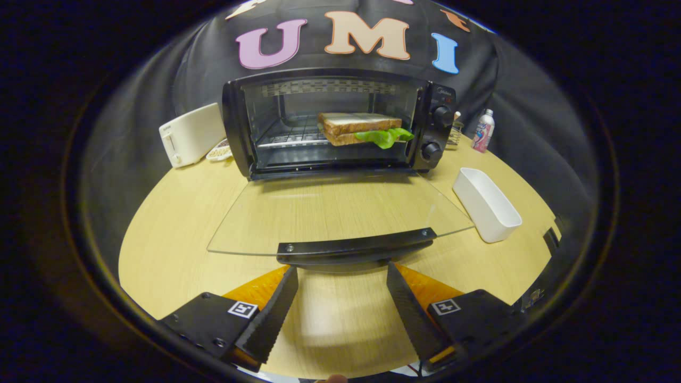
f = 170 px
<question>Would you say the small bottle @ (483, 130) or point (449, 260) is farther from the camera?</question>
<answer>The small bottle @ (483, 130) is farther.</answer>
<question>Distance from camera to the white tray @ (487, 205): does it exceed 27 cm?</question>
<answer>No</answer>
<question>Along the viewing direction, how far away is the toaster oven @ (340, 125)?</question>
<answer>It's about 20.1 cm away.</answer>
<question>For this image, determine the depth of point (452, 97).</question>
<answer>I'd estimate 17.8 cm.</answer>
